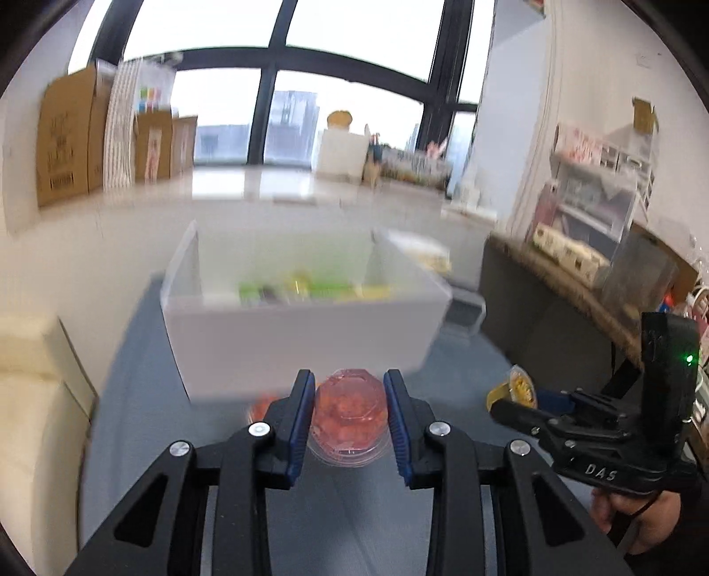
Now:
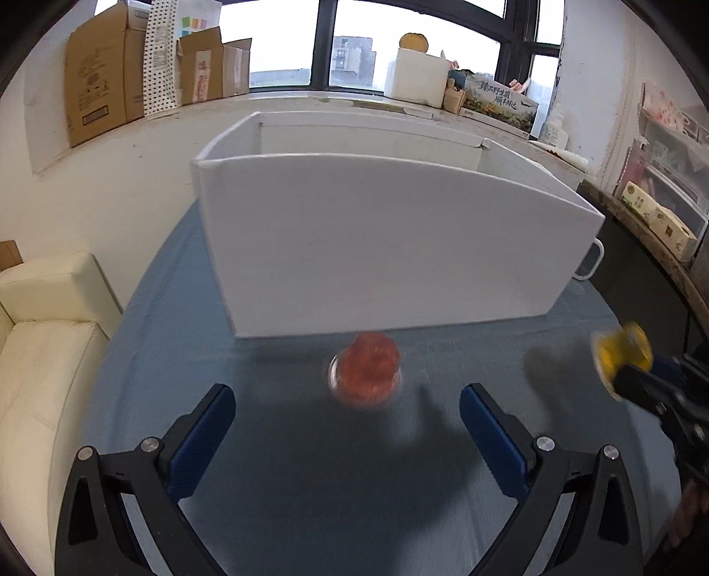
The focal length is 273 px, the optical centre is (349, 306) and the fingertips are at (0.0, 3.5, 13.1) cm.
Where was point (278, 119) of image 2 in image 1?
[211, 232]
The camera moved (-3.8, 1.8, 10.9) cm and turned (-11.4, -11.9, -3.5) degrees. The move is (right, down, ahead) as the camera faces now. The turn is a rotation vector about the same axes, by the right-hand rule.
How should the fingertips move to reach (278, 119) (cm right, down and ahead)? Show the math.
Match in image 1: (211, 232)
Lens distortion: too large to triangulate
Estimated depth ≈ 23.6 cm
Right of the camera ≈ -7.6 cm
Down from the camera ≈ -20.1 cm
From the fingertips = (right, down, depth) - fingertips = (-7.6, -20.1, 23.6) - (0.0, 3.5, 13.1) = (-7.6, -23.6, 10.5) cm
Would the fingertips close on that exact spot? no
